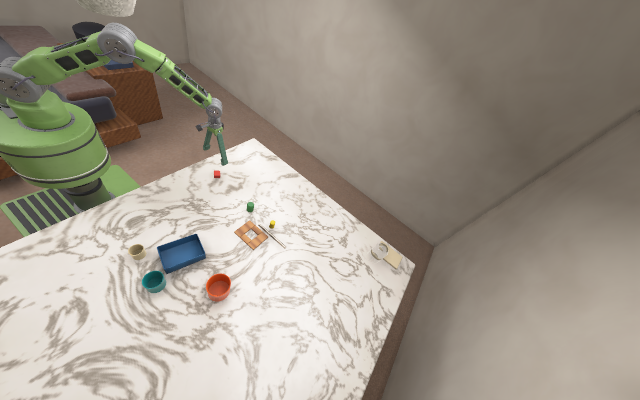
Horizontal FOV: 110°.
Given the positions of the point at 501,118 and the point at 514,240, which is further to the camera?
the point at 501,118

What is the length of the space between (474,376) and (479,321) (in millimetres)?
332

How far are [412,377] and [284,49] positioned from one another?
3.36 m

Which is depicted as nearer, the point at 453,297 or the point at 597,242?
the point at 597,242

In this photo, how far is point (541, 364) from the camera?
0.94 meters

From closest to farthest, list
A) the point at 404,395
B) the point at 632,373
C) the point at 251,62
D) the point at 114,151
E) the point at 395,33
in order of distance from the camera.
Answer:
the point at 632,373
the point at 404,395
the point at 395,33
the point at 114,151
the point at 251,62

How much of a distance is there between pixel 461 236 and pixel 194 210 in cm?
251.8

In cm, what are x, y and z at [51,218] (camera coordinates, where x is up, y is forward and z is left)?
(-10.6, 129.1, 154.3)

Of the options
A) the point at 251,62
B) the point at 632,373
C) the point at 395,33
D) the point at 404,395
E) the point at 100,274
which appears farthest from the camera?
the point at 251,62

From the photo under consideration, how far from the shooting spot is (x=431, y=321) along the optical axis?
1817mm

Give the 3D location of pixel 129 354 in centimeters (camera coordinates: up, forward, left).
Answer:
(-59.7, 86.8, 73.6)

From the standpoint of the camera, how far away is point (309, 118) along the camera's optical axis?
2.94m

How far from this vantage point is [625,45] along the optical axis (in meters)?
1.35

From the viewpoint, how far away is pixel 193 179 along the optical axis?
4.730ft

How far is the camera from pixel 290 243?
54.21 inches

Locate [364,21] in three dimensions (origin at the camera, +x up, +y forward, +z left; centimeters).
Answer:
(162.4, 204.5, -40.5)

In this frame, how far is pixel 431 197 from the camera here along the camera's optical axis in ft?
8.35

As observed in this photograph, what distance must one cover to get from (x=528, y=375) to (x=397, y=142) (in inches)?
79.66

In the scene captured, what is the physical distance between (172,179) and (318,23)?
6.841ft

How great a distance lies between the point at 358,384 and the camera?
1040mm

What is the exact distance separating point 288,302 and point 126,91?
2658mm

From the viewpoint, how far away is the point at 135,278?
3.357 feet
